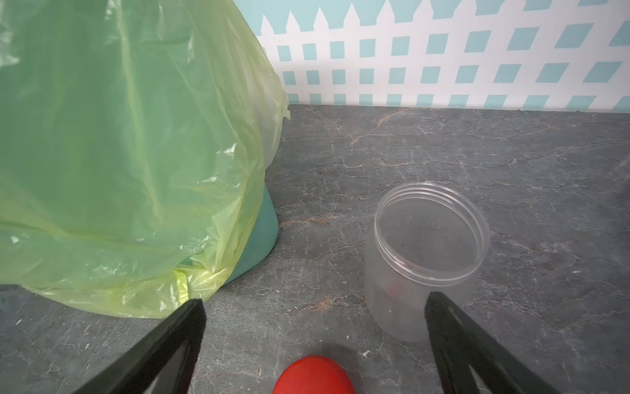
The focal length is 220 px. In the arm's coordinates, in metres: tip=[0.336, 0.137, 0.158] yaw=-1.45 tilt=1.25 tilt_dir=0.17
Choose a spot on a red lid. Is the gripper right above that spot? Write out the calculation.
Red lid: at (313, 375)
Spot straight below the gripper: (334, 367)
Offset right in the picture ~ -0.018 m
Offset up in the picture ~ -0.004 m
Picture right, in the arm's axes = (cos(yaw), sin(yaw)) = (cos(-1.45), sin(-1.45)) = (0.121, -0.993)
Picture up, in the arm's axes = (-sin(yaw), cos(yaw)) = (0.993, 0.121)
Move = offset right * picture right + offset up * picture up = -0.018 * (0.121, -0.993) + (-0.004) * (0.993, 0.121) = (-0.006, 0.017) m
Target = tip + move = (0.336, 0.137) + (-0.006, 0.017) = (0.330, 0.154) m
Distance to move = sqrt((-0.006)**2 + 0.017**2) = 0.018 m
Lined up (within 0.02 m)? 0.018 < 0.02, so yes
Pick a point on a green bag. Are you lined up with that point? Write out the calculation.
Green bag: at (143, 96)
Spot straight below the gripper: (334, 367)
Offset right in the picture ~ -0.073 m
Offset up in the picture ~ 0.076 m
Picture right, in the arm's axes = (cos(yaw), sin(yaw)) = (cos(-1.45), sin(-1.45)) = (0.121, -0.993)
Picture up, in the arm's axes = (-sin(yaw), cos(yaw)) = (0.993, 0.121)
Move = offset right * picture right + offset up * picture up = -0.073 * (0.121, -0.993) + 0.076 * (0.993, 0.121) = (0.067, 0.082) m
Target = tip + move = (0.336, 0.137) + (0.067, 0.082) = (0.403, 0.219) m
Distance to move = sqrt(0.067**2 + 0.082**2) = 0.106 m
Lined up (within 0.02 m)? 0.106 >= 0.02, so no
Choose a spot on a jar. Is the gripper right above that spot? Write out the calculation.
Jar: at (408, 267)
Spot straight below the gripper: (334, 367)
Offset right in the picture ~ 0.051 m
Offset up in the picture ~ 0.028 m
Picture right, in the arm's axes = (cos(yaw), sin(yaw)) = (cos(-1.45), sin(-1.45)) = (0.121, -0.993)
Picture up, in the arm's axes = (-sin(yaw), cos(yaw)) = (0.993, 0.121)
Move = offset right * picture right + offset up * picture up = 0.051 * (0.121, -0.993) + 0.028 * (0.993, 0.121) = (0.034, -0.047) m
Target = tip + move = (0.336, 0.137) + (0.034, -0.047) = (0.370, 0.090) m
Distance to move = sqrt(0.034**2 + (-0.047)**2) = 0.058 m
Lined up (within 0.02 m)? 0.058 >= 0.02, so no
